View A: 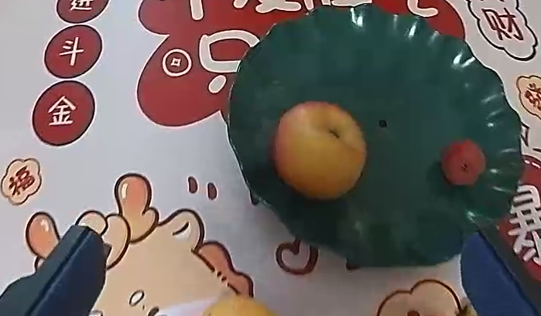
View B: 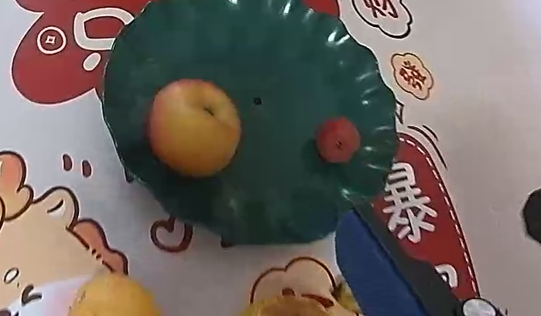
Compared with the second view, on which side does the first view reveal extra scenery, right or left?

left

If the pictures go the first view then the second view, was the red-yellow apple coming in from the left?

no

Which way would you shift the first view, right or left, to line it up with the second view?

left

